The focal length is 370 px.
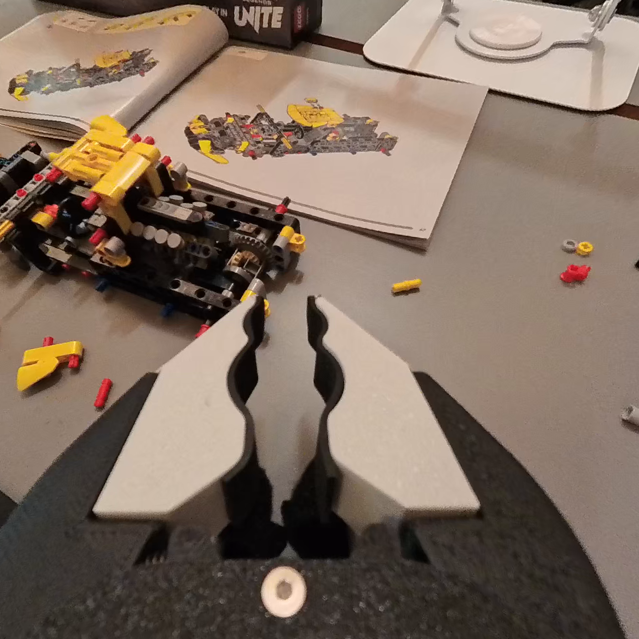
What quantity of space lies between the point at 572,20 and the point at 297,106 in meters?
0.284

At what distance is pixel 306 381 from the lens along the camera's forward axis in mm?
192

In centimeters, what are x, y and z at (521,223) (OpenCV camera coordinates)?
(12.8, -6.1, 25.4)

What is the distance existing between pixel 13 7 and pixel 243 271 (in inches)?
22.11

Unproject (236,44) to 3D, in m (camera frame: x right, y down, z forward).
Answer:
(-0.089, -0.283, 0.392)

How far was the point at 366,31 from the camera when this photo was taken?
400 millimetres

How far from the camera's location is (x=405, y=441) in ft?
0.251

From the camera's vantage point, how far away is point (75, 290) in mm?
222

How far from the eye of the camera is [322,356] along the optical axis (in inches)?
4.15

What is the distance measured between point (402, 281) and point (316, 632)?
200 mm

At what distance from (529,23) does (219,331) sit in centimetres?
44.5

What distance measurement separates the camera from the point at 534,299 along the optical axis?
8.71 inches

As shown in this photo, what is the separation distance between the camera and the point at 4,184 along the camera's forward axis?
0.783 feet

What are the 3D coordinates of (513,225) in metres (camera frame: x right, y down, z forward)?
(0.124, -0.060, 0.253)

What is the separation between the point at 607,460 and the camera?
173 mm

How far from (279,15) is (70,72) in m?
0.210

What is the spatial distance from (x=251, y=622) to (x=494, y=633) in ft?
0.100

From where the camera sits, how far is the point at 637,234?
248 mm
